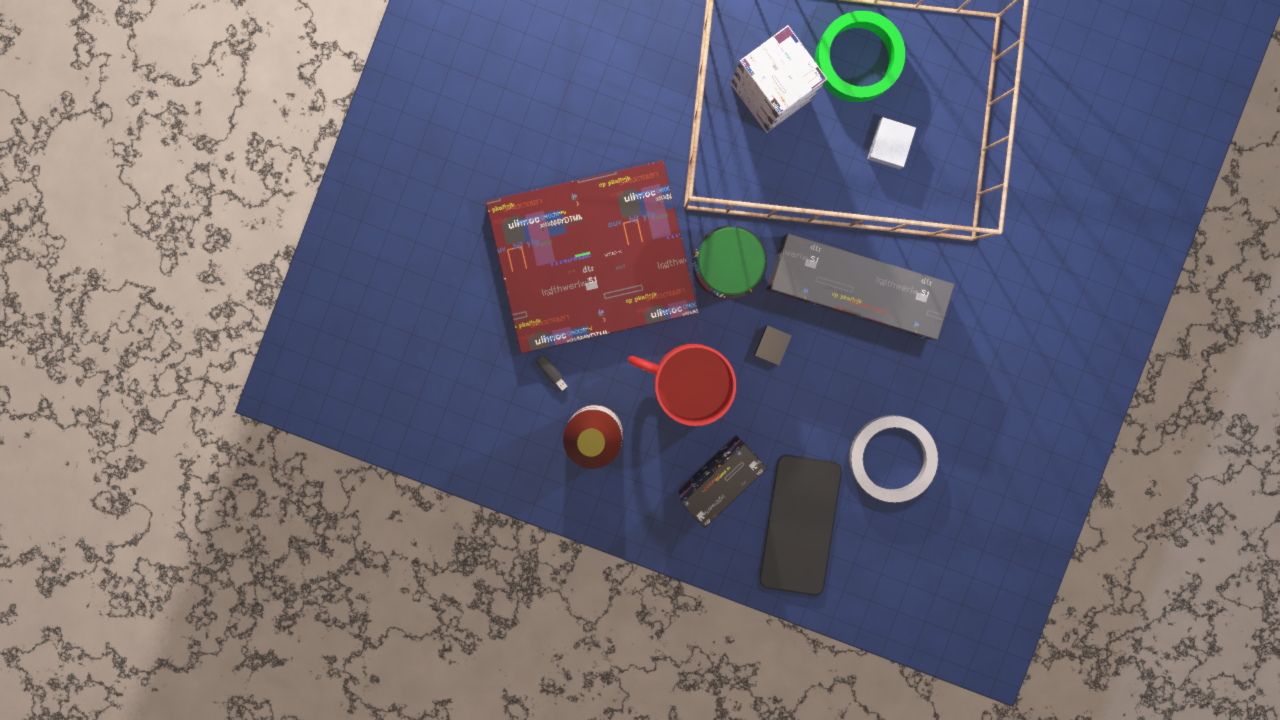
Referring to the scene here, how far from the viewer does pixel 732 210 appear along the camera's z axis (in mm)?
2205

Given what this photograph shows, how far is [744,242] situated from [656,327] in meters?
0.180

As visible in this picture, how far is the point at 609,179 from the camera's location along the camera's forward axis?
218.6 centimetres

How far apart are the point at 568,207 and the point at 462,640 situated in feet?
2.961

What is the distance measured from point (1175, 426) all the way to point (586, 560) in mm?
919

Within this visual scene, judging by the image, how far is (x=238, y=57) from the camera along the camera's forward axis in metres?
2.808

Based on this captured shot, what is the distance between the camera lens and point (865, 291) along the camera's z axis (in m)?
2.133

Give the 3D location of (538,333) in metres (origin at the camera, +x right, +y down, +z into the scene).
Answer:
(-0.120, -0.031, 2.190)

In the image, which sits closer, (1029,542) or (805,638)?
(1029,542)

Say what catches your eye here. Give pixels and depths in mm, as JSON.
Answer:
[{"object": "bottle", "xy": [593, 437], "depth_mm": 2029}]

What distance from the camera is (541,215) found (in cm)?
218.7

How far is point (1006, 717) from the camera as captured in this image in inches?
111.44

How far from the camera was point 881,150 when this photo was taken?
217.4cm

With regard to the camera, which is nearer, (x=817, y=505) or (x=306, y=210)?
(x=817, y=505)

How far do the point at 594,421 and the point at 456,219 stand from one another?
0.324 m

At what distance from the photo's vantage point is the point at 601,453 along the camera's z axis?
6.750ft

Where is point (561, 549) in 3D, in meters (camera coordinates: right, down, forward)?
(-0.120, 0.289, 2.824)
